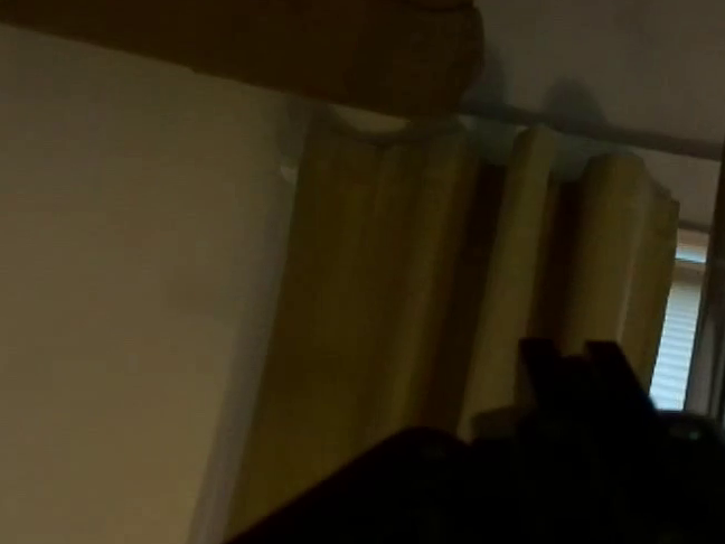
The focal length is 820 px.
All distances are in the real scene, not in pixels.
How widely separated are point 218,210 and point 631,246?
63.8cm

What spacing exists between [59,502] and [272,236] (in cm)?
50.7

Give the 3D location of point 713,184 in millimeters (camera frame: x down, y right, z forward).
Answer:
(-141, 562, 1285)

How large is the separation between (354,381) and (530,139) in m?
0.432

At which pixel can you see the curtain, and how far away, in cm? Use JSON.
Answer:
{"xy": [387, 305], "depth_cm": 116.0}

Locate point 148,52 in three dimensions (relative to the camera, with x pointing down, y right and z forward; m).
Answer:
(-0.296, -0.287, 1.139)

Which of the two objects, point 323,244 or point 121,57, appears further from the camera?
point 121,57

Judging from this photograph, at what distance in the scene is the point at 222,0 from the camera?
1.028 metres

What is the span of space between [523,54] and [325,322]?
586 millimetres

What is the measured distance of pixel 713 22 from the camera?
1.355 meters

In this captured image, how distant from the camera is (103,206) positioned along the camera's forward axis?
1337 mm

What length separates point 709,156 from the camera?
129.8 cm

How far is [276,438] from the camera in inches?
45.93

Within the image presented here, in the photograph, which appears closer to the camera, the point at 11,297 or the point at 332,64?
the point at 332,64

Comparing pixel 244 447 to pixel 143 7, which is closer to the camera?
pixel 143 7

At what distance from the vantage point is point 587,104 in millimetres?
1358

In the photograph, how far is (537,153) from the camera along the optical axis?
3.852ft

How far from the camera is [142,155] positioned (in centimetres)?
135.1
